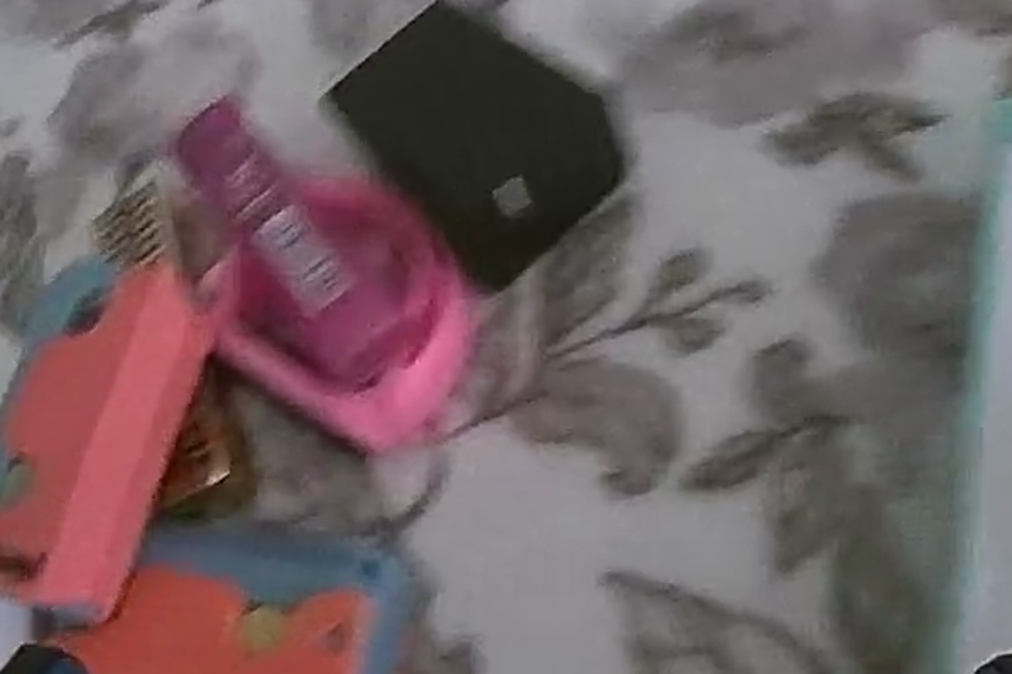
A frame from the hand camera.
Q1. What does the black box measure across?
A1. approx. 0.040 metres

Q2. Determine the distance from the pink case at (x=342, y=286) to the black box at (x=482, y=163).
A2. approx. 0.035 metres

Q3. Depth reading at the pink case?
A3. approx. 0.196 metres

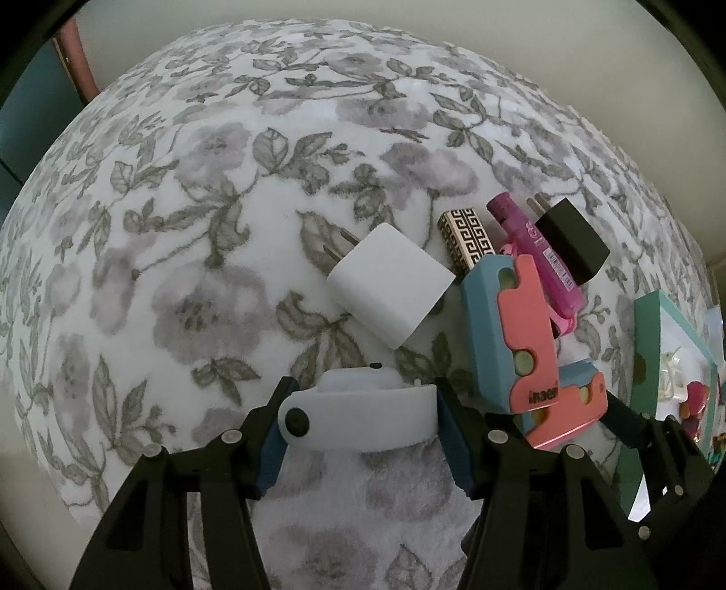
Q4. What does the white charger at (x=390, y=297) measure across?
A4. approx. 0.043 metres

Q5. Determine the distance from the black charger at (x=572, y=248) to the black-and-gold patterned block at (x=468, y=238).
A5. approx. 0.073 metres

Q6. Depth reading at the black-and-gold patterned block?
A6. approx. 0.137 metres

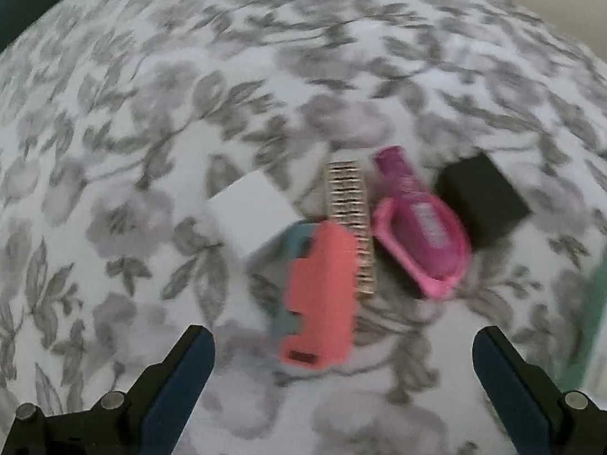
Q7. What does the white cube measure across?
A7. approx. 0.041 metres

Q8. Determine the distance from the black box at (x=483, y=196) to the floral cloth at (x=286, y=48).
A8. approx. 0.205 metres

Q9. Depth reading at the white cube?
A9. approx. 0.176 metres

